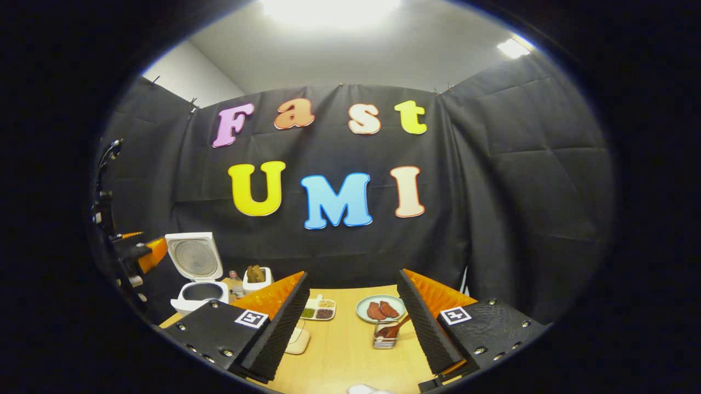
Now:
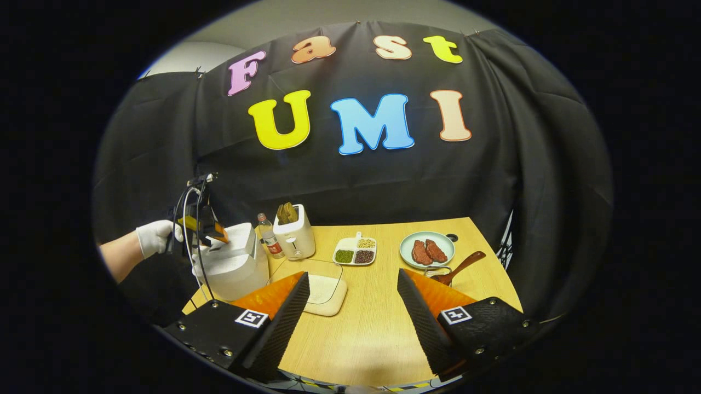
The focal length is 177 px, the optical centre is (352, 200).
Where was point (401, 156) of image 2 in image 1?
[359, 232]
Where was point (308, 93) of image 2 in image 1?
[283, 165]
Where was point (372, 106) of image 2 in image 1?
[337, 185]
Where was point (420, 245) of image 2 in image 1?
[375, 305]
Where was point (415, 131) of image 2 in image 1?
[374, 209]
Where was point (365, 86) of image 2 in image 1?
[334, 162]
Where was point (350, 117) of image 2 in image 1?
[317, 195]
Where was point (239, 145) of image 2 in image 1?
[216, 202]
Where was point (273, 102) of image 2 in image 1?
[251, 167]
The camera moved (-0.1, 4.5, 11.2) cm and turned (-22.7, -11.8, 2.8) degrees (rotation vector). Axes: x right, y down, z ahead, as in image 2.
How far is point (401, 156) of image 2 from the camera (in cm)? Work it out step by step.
Same point in image 1: (359, 232)
Lens distortion: too large to triangulate
Estimated depth: about 74.2 cm
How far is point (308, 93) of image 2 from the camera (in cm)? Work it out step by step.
Same point in image 1: (283, 165)
Lens distortion: too large to triangulate
Estimated depth: about 64.9 cm
